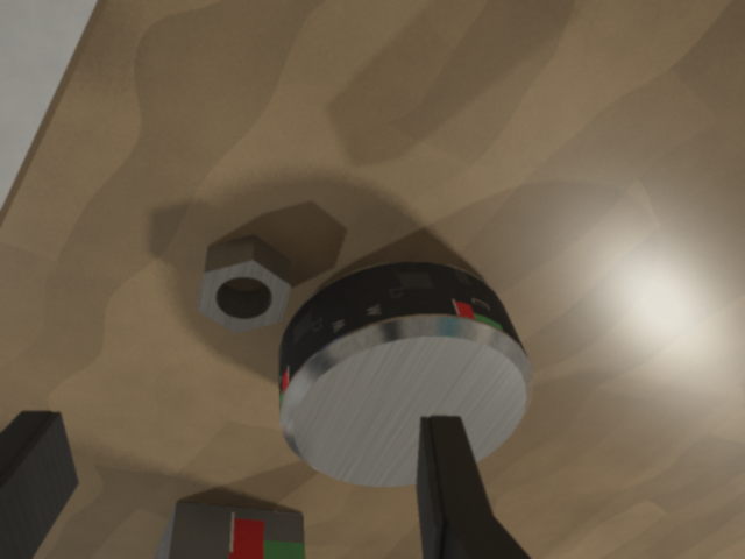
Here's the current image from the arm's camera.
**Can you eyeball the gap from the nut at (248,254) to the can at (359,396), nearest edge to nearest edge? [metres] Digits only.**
0.006

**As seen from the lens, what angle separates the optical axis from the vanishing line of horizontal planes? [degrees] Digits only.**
50

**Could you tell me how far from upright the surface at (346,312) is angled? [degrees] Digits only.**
0

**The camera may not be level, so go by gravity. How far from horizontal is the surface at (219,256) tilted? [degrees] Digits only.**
90

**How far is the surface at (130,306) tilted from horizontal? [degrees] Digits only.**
0

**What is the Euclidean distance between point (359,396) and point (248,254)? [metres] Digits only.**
0.054

